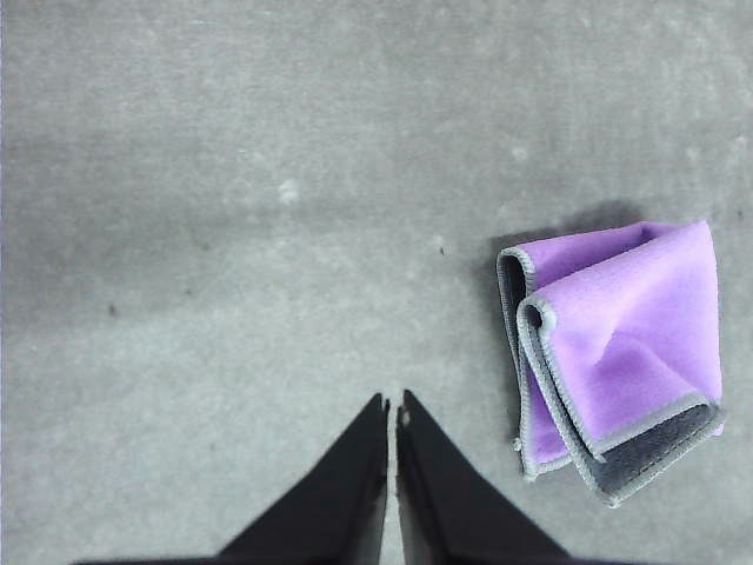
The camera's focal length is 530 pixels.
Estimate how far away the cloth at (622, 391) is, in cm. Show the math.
Real span ≈ 13.2 cm
Edge pixels: (602, 231), (635, 491)
Span in the image = √((635 − 602)² + (491 − 231)²) = 262 px
Depth = focal length × real span / span in the image = 530 × 13.2 / 262 = 26.7 cm
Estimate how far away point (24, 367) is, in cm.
20.2
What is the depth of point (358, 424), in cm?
10.9
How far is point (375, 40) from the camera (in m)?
0.260
